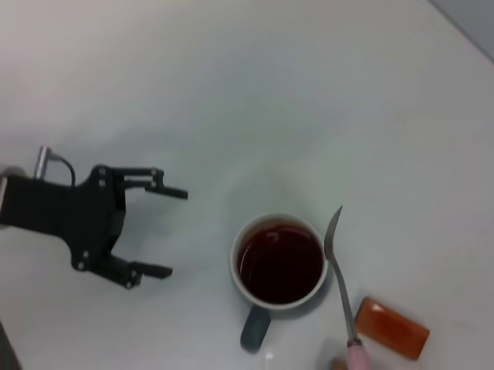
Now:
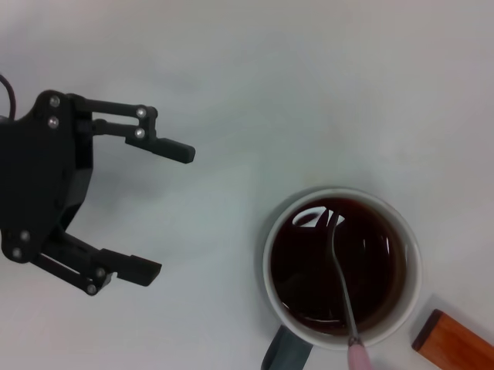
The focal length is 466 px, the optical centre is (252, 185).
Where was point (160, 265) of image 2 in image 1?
[171, 269]
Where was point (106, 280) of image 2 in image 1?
[138, 279]
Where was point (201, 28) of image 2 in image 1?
[192, 123]
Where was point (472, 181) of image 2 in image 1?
[381, 205]
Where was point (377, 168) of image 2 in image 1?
[316, 203]
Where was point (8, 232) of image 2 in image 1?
[75, 253]
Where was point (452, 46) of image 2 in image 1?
[358, 119]
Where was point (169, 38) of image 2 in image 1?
[171, 132]
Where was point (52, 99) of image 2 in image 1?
[100, 169]
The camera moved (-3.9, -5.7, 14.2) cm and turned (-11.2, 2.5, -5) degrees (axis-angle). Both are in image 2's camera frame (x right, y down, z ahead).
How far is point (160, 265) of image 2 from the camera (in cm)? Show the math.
Match in image 1: (171, 269)
Lens distortion: small
With the camera's turn undone = (171, 269) rotated by (11.2, -2.5, 5) degrees = (148, 169)
Shift in y = 169 - 265 = -96 px
Pixels from centre = 169 - 185 = -16 px
Depth = (focal length * move down - pixels from centre * move ahead) / shift = (466 * (-5.7) - (-16) * 14.2) / (-96) = (-2656.2 - (-227.2)) / (-96) = -2429 / (-96) = 25.3 cm
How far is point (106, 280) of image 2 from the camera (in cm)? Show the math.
Match in image 1: (138, 279)
Lens distortion: small
With the camera's turn undone = (138, 279) rotated by (11.2, -2.5, 5) degrees = (115, 176)
Shift in y = 176 - 280 = -104 px
Pixels from centre = 176 - 185 = -9 px
Depth = (focal length * move down - pixels from centre * move ahead) / shift = (466 * (-5.7) - (-9) * 14.2) / (-104) = (-2656.2 - (-127.8)) / (-104) = -2528.4 / (-104) = 24.3 cm
